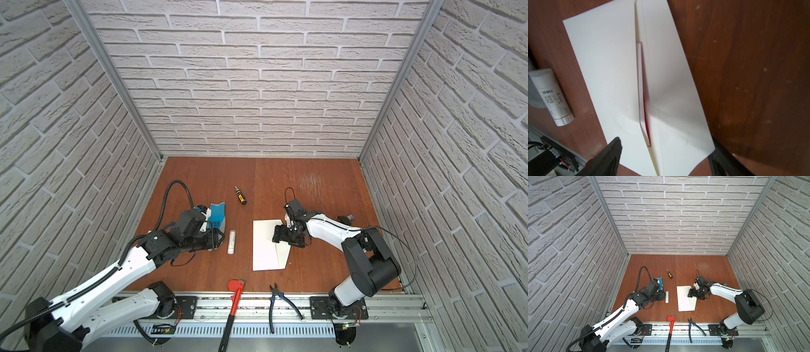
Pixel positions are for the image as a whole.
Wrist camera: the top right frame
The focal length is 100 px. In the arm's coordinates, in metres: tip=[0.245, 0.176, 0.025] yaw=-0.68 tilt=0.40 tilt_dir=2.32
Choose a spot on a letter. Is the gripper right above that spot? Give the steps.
Letter: pixel (641, 85)
Where the gripper would land: (668, 128)
Offset right in the picture ≈ -0.031 m
Offset up in the picture ≈ 0.043 m
Picture right, in the arm's axes = (cos(yaw), sin(yaw)) = (cos(-0.68), sin(-0.68)) = (0.778, -0.629)
Picture up, in the arm's axes = (-sin(yaw), cos(yaw)) = (0.629, 0.778)
Move = offset right × picture right + offset up × picture up = -0.031 × (0.778, -0.629) + 0.043 × (0.629, 0.778) = (0.003, 0.053) m
Goal = tip + move = (0.245, 0.176) + (0.003, 0.053) = (0.248, 0.229) m
Distance to move = √(0.003² + 0.053²) = 0.053 m
Lined up (within 0.02 m)? 0.053 ≥ 0.02, so no
